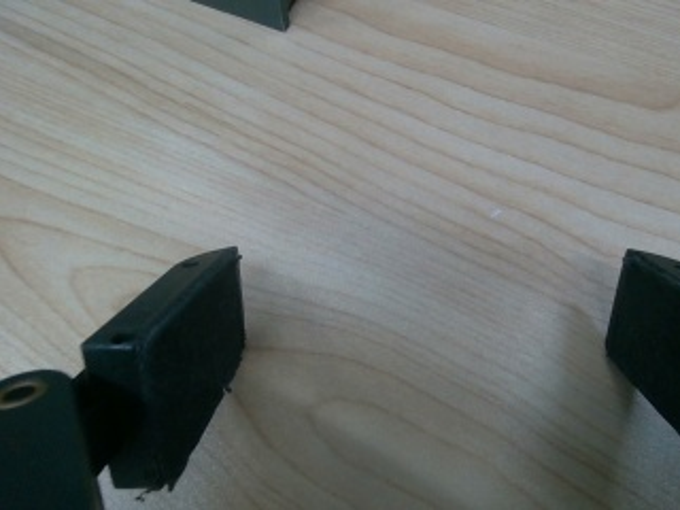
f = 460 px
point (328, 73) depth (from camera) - 0.144 meters
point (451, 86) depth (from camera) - 0.137 meters
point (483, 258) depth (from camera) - 0.110 meters
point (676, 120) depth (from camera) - 0.125 meters
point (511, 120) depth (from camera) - 0.130 meters
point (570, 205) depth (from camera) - 0.115 meters
